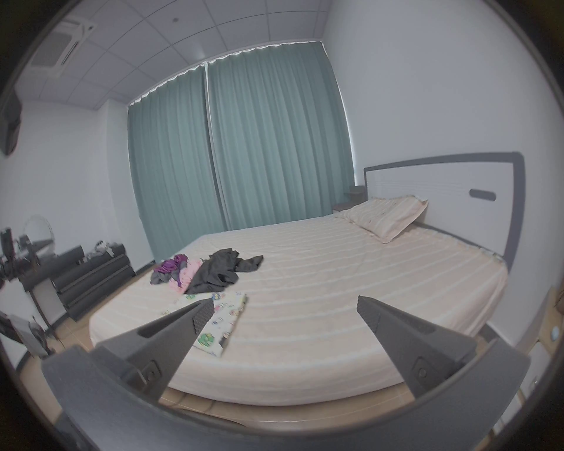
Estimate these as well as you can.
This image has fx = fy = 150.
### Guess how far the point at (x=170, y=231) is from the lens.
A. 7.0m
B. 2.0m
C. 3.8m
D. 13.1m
B

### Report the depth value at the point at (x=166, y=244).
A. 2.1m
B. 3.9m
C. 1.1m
A

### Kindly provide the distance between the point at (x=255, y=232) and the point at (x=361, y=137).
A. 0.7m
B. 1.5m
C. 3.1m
B

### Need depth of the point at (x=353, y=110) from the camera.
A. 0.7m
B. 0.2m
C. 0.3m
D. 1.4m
D

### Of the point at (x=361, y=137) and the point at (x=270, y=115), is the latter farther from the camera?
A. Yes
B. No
A

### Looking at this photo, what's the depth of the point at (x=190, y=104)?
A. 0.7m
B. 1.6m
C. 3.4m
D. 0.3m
B

